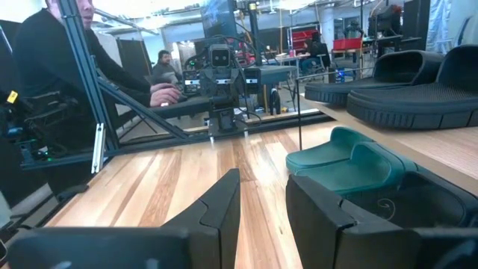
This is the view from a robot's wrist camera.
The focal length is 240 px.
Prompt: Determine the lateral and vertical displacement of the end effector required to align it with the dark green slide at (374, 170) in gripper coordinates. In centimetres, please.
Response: right 21.0 and down 13.7

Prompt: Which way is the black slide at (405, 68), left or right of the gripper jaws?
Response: right

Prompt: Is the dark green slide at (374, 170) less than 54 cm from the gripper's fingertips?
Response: yes

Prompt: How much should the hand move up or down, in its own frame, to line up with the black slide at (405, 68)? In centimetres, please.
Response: up 2.5

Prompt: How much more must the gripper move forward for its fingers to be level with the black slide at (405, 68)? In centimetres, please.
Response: 26.8

